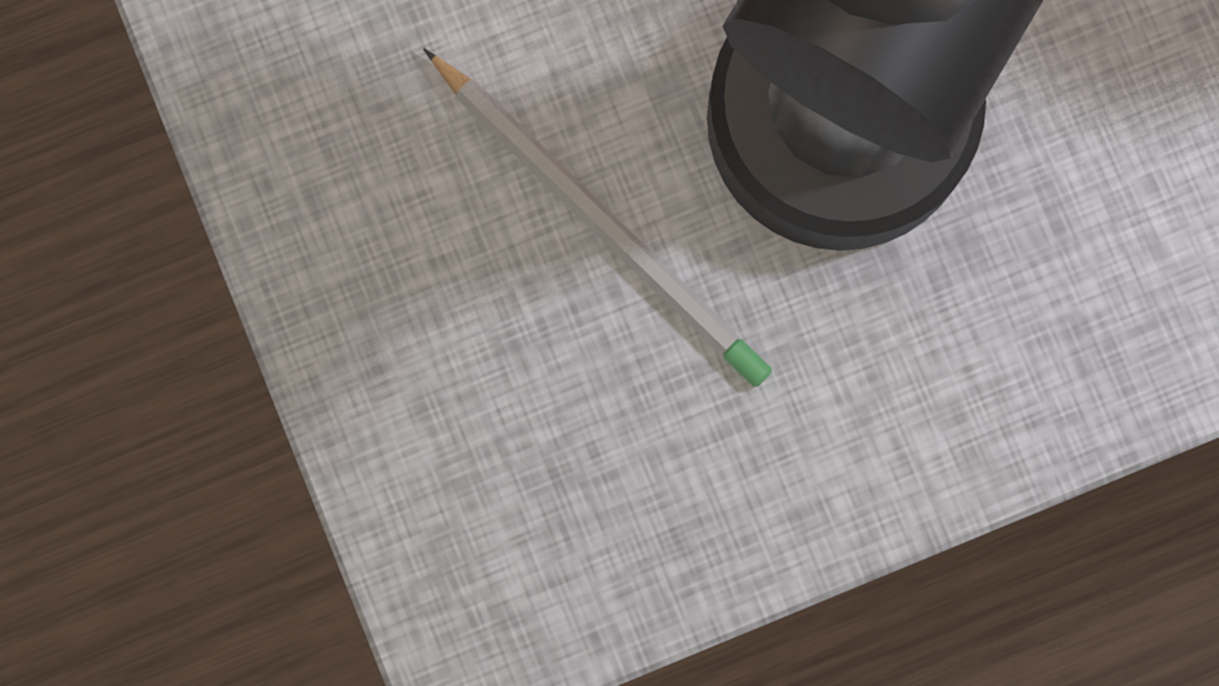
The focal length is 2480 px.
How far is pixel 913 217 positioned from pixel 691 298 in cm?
7.2

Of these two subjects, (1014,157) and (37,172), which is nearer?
(1014,157)

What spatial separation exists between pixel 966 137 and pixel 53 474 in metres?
0.878

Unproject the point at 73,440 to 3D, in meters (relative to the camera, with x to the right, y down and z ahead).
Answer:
(-0.319, 0.058, 1.479)

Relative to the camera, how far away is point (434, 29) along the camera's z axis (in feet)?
2.517

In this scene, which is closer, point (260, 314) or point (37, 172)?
point (260, 314)

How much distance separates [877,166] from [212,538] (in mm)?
836

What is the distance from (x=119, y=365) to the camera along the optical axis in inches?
58.45

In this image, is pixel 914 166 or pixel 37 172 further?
pixel 37 172

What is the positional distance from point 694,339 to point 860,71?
210 mm

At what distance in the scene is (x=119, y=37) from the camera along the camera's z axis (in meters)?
1.507

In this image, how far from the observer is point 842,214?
28.56 inches

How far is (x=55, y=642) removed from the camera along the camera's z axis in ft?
4.809

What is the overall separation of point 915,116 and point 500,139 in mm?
219

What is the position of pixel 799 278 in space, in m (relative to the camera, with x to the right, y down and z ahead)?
(0.058, -0.020, 0.759)

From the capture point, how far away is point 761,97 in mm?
729

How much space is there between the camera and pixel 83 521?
1.474 m

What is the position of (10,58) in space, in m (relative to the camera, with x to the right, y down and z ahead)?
(-0.363, -0.172, 1.506)

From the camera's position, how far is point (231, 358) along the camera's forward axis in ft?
4.872

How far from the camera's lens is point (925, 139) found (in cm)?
58.1

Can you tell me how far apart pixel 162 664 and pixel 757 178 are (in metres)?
0.834
